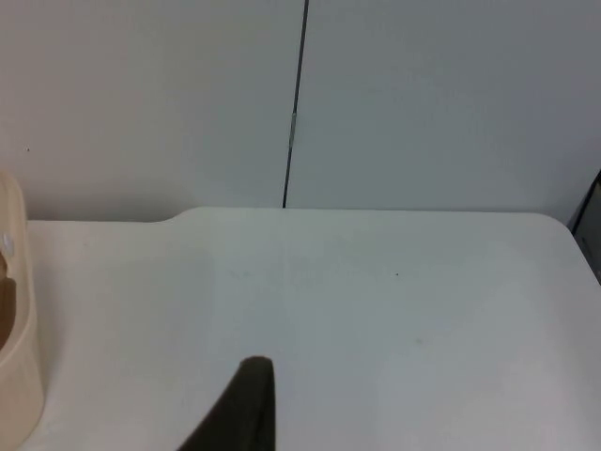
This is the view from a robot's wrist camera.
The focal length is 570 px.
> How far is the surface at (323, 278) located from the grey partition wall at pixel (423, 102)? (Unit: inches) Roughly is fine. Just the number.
9
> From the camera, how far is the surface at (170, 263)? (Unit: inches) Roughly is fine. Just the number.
26
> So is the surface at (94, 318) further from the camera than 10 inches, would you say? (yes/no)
Yes.
